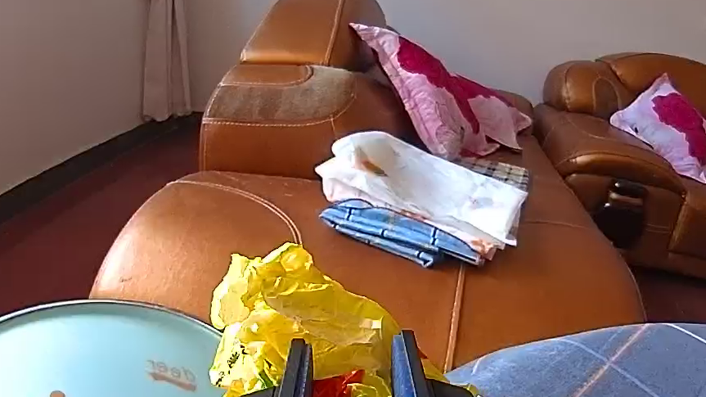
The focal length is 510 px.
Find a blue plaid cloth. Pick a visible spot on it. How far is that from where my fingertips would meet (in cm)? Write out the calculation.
Where the fingertips would meet: pixel (348, 363), depth ≈ 12.9 cm
Blue plaid cloth: pixel (381, 227), depth ≈ 86.3 cm
Ahead = object depth − fingertip depth = 86.3 − 12.9 = 73.4 cm
Right of the fingertips ≈ 6.2 cm
Down from the fingertips ≈ -2.9 cm
Total distance = √(ahead² + right² + down²) = √(73.4² + 6.2² + (-2.9)²) = 73.7 cm
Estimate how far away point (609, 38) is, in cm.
221.5
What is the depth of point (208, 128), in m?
1.151
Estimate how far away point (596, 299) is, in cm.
79.0
